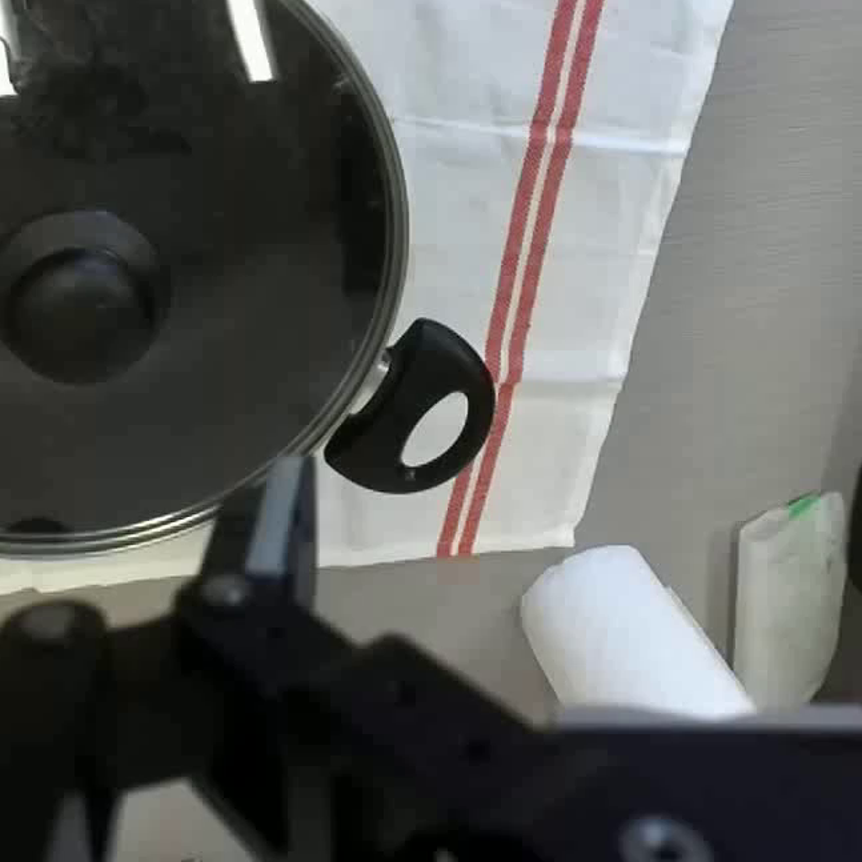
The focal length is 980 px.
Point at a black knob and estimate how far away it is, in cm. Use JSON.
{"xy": [77, 277], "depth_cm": 29.8}
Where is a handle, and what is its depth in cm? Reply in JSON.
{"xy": [438, 367], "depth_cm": 39.5}
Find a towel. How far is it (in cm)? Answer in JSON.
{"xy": [528, 13], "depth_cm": 46.2}
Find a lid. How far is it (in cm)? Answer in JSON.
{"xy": [36, 211], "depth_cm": 31.6}
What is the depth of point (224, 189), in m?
0.33
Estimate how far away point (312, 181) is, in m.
0.34
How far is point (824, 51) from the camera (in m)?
0.51
